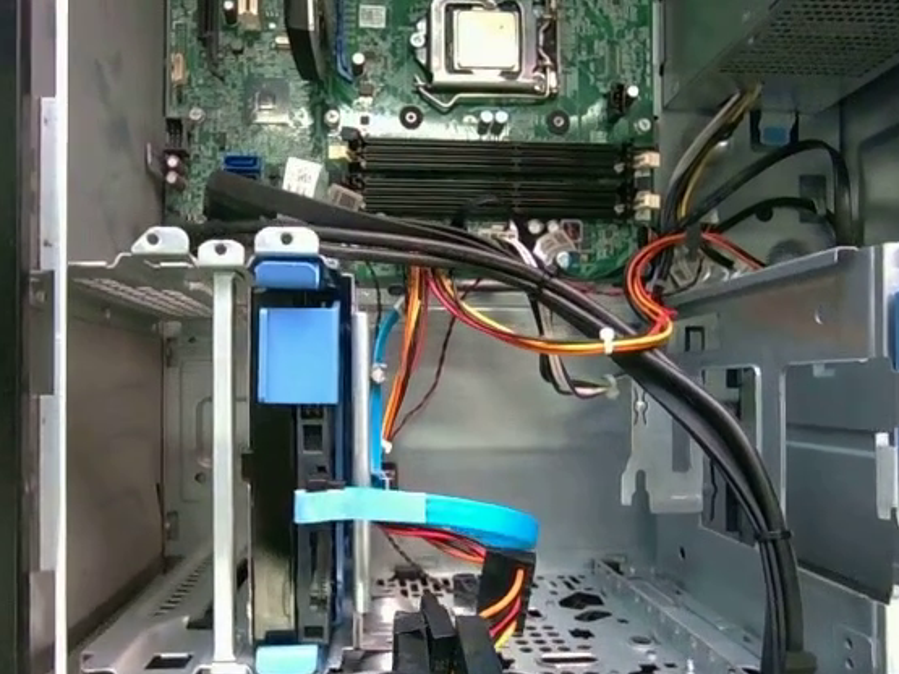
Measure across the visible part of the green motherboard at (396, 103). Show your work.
True size ~ 24.4 cm
Opposite edges: (167, 103), (651, 103)
Size in the image = 651 - 167 = 484 px
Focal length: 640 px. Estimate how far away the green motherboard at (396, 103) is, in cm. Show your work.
Depth = focal length * true size / size in the image = 640 * 24.4 / 484 = 32.3 cm
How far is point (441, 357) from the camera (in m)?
0.337
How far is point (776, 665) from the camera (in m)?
0.193
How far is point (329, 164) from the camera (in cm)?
31.6
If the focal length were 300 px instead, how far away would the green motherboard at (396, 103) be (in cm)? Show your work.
Depth = focal length * true size / size in the image = 300 * 24.4 / 484 = 15.1 cm
